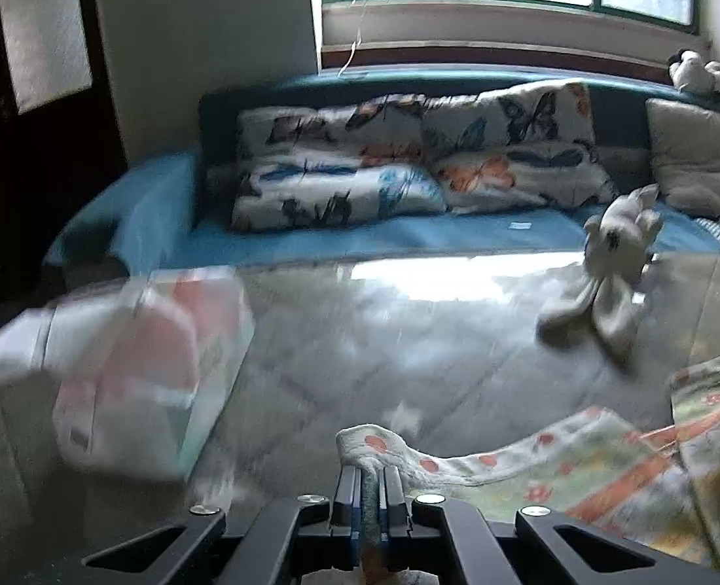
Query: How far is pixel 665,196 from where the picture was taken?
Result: 1420 mm
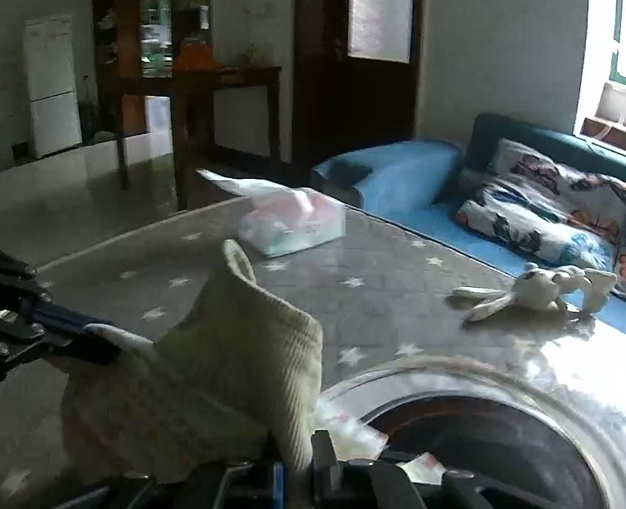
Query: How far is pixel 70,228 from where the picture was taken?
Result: 2453 mm
